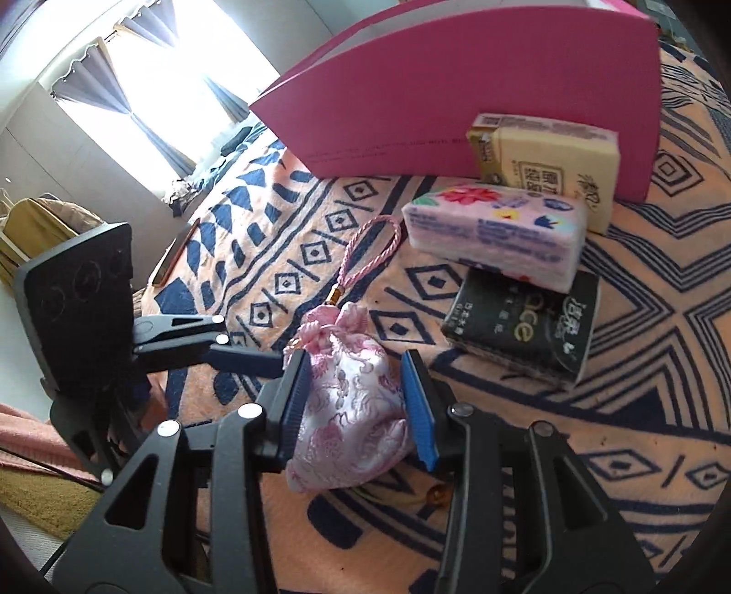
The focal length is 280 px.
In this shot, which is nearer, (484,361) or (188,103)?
(484,361)

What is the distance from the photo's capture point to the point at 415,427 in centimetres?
8.7

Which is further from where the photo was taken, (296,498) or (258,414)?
(296,498)

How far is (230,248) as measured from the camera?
30.7cm

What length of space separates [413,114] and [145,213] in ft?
7.11

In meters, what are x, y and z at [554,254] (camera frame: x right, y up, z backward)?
(0.066, 0.011, -0.076)

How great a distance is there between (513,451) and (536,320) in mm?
52

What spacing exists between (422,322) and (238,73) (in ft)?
9.02

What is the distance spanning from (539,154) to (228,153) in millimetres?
2477

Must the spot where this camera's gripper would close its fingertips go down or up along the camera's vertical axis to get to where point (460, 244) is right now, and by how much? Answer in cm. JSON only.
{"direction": "up", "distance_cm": 5.4}

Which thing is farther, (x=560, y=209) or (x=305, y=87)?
(x=305, y=87)

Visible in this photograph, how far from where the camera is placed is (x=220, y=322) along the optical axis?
179mm

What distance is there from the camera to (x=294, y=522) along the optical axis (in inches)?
4.43

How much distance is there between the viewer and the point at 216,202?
450 millimetres

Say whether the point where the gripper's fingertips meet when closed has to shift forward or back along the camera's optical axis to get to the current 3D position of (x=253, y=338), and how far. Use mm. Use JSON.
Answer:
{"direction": "forward", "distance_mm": 72}

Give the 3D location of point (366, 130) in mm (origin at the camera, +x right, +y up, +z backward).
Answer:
(8, 110, -173)

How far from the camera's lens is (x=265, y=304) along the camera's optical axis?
0.21m

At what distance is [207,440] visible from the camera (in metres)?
0.07

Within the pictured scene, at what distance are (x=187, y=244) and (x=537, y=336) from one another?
1.681ft

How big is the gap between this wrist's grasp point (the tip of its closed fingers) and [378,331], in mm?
29

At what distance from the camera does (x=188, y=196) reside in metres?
1.81

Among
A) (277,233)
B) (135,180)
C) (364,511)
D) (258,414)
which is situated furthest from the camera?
(135,180)

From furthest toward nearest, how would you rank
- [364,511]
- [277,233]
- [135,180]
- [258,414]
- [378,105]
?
1. [135,180]
2. [277,233]
3. [378,105]
4. [364,511]
5. [258,414]

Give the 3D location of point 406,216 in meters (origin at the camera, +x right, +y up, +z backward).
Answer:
(0.022, 0.031, -0.118)

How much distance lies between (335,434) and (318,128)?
20.6 centimetres

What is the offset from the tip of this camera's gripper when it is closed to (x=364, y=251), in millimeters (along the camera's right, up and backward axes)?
(5, 61, -56)

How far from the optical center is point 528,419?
0.09 metres
